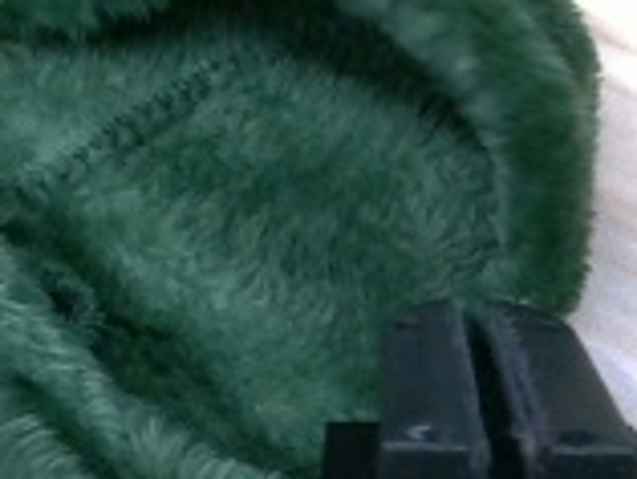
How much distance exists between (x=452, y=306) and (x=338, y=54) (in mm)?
44

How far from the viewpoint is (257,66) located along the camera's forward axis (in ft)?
0.416

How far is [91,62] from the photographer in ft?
0.435

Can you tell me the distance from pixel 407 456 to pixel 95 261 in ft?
0.200

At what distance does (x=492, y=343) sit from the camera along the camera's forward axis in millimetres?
90

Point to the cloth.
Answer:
[26,229]

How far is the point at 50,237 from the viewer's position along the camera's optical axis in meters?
0.120

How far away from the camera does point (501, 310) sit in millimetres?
96

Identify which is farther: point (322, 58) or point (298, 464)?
point (322, 58)

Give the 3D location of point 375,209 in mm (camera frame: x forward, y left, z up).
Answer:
(115, -8, 4)

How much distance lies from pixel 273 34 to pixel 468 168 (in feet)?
0.112

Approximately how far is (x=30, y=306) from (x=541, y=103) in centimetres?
6.0

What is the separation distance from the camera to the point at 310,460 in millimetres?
96

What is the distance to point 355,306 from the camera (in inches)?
4.26

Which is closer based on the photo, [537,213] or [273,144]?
[537,213]

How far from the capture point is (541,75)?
9.6cm

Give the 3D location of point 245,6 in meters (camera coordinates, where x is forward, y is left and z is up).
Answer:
(0.127, 0.010, 0.032)
